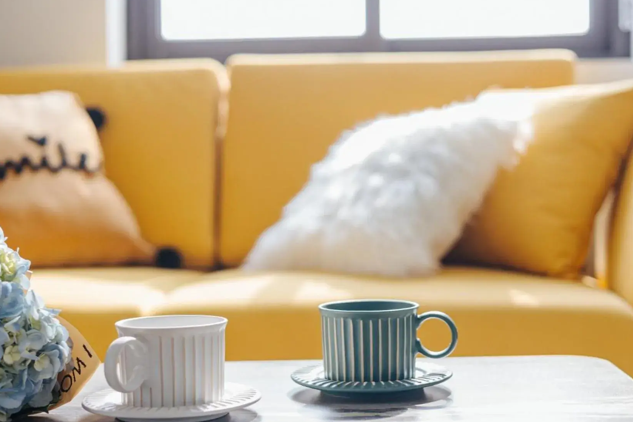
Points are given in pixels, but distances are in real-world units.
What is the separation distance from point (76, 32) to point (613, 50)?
1.70 meters

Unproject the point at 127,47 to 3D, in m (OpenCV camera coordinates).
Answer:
(-0.64, -0.55, 2.74)

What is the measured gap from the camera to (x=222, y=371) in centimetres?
77

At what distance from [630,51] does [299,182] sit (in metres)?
1.22

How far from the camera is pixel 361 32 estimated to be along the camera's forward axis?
2.69 metres

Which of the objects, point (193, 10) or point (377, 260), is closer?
point (377, 260)

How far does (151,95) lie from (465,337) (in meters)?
1.18

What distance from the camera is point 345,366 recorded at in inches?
32.5

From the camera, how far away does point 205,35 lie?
276cm

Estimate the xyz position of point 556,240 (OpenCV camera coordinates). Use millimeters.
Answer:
(501, 62, 1707)

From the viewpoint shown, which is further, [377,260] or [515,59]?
[515,59]

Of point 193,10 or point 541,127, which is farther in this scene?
point 193,10

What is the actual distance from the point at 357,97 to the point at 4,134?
874 mm

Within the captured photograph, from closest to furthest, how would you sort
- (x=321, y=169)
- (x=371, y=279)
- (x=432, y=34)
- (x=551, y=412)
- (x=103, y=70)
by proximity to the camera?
(x=551, y=412) → (x=371, y=279) → (x=321, y=169) → (x=103, y=70) → (x=432, y=34)

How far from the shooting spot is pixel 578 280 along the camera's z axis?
1748 mm

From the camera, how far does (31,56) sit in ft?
8.33

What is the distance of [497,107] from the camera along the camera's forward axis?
6.01ft

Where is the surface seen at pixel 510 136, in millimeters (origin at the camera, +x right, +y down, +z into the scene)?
(417, -161, 1752)

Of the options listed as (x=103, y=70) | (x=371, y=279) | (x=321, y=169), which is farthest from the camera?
(x=103, y=70)

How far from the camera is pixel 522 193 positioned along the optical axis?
1.74 m

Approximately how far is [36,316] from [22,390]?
7 centimetres

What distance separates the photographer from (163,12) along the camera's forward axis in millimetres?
2765

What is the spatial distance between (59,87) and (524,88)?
4.05 ft
